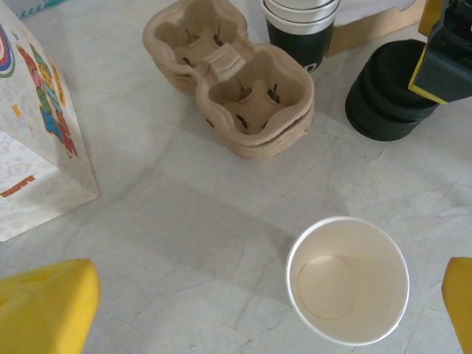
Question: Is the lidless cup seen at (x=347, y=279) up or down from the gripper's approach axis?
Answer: Down.

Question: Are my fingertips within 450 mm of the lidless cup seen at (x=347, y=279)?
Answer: Yep.

